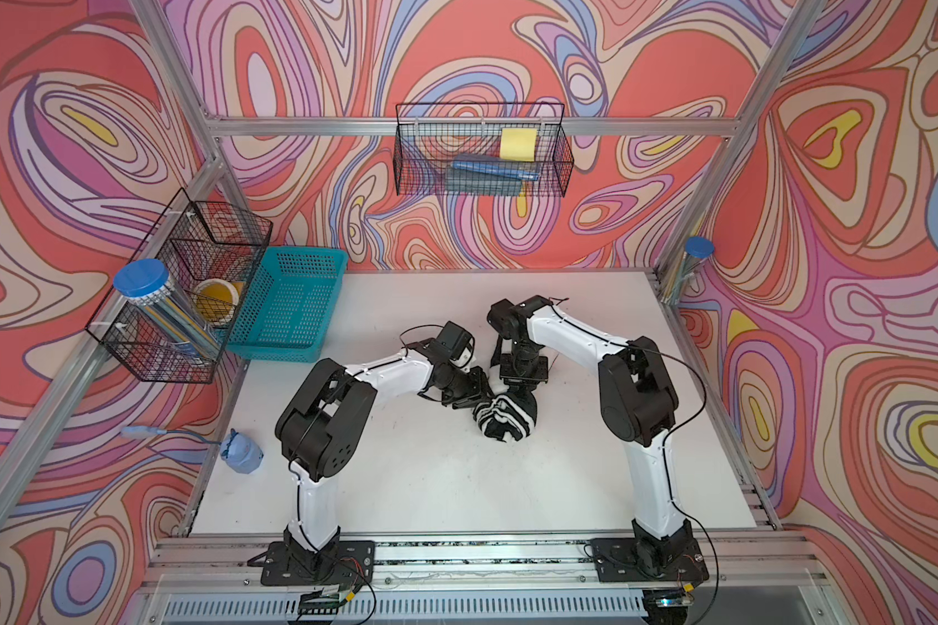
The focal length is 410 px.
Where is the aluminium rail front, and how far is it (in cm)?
(497, 564), 75.9 cm
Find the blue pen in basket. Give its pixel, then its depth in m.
(481, 167), 0.894 m
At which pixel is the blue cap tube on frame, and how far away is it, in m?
(697, 250), 1.037 m
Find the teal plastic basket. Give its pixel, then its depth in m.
(285, 313), 1.129 m
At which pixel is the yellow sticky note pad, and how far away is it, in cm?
(516, 144), 90.9 cm
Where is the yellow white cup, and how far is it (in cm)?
(216, 302), 71.6 cm
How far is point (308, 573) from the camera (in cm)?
67.6
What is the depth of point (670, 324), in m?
1.132
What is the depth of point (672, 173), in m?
1.028
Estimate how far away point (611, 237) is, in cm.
117.5
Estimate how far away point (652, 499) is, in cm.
62.2
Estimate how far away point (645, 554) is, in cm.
66.2
